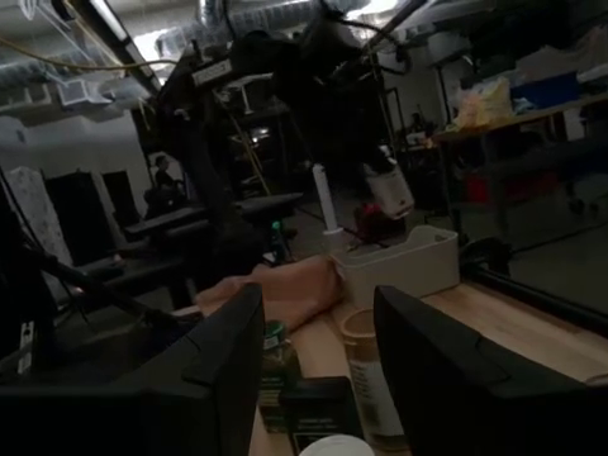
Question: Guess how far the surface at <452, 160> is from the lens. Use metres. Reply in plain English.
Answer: Somewhere near 3.46 meters.

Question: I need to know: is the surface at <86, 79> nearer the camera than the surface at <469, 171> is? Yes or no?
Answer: No.

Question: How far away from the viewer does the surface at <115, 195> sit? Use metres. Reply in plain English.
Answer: The surface at <115, 195> sits about 4.90 meters away.

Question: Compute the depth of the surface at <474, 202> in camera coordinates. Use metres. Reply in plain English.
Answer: The depth is 3.36 meters.

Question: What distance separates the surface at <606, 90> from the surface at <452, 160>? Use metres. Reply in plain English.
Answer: About 1.17 meters apart.

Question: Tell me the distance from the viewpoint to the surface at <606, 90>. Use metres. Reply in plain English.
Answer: That's 3.14 meters.

